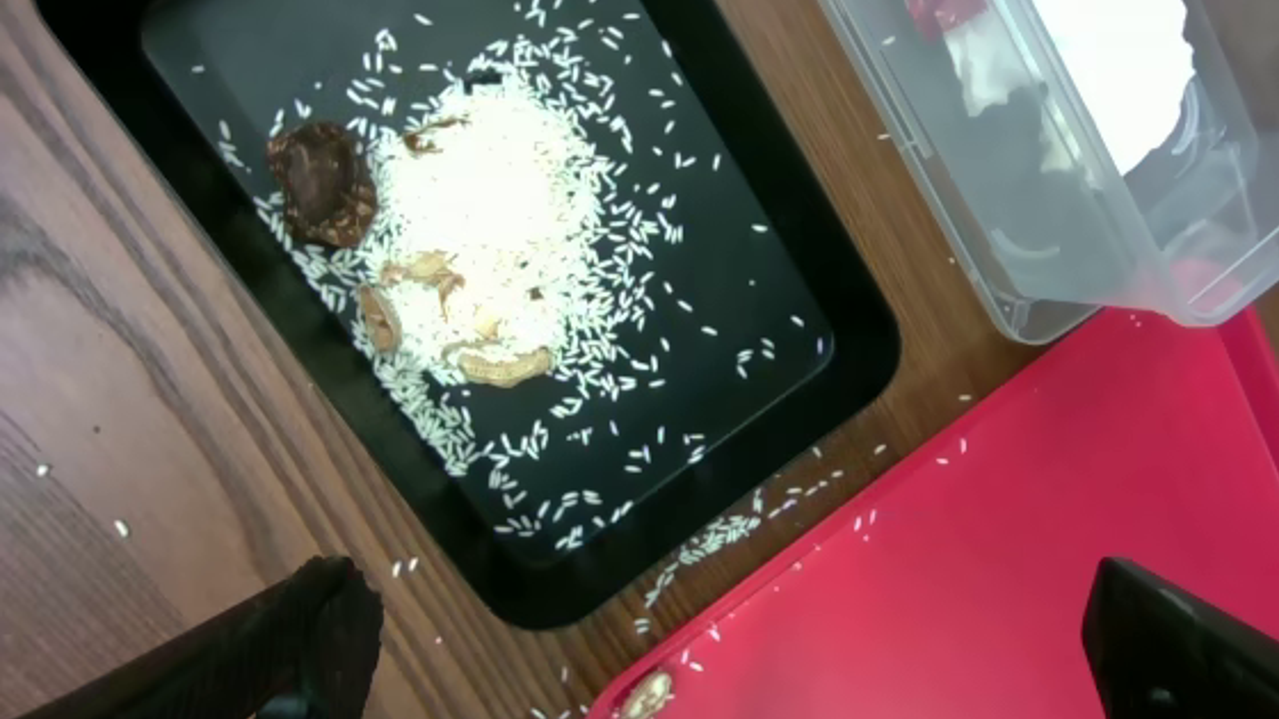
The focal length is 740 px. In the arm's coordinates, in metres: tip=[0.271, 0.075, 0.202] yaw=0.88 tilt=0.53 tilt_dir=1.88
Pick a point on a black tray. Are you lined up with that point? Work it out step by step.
Black tray: pixel (218, 46)
Going straight down, the gripper lands at: (568, 409)
Gap right in the picture ≈ -0.123 m
Gap up in the picture ≈ 0.132 m
Picture right, in the arm's axes = (cos(yaw), sin(yaw)) = (cos(0.88), sin(0.88)) = (0.637, 0.771)
Picture up, in the arm's axes = (-sin(yaw), cos(yaw)) = (-0.771, 0.637)
Move = gap right · picture right + gap up · picture up = -0.123 · (0.637, 0.771) + 0.132 · (-0.771, 0.637) = (-0.180, -0.011) m
New position = tip + move = (0.271, 0.075) + (-0.180, -0.011) = (0.091, 0.064) m
Distance to move = √((-0.180)² + (-0.011)²) = 0.180 m
Lined up (within 0.02 m)? 0.180 ≥ 0.02, so no
